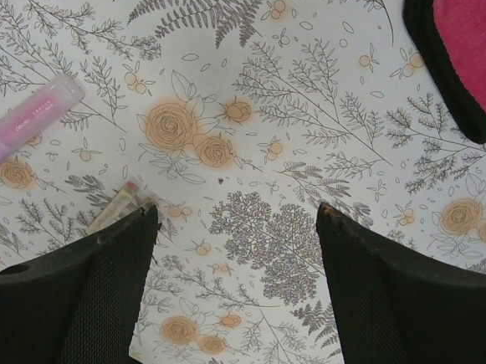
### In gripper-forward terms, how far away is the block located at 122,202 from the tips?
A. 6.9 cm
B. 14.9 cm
A.

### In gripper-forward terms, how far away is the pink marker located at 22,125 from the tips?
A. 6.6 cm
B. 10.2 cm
B.

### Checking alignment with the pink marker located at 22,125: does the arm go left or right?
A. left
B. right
A.

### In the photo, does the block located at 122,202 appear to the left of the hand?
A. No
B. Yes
B.

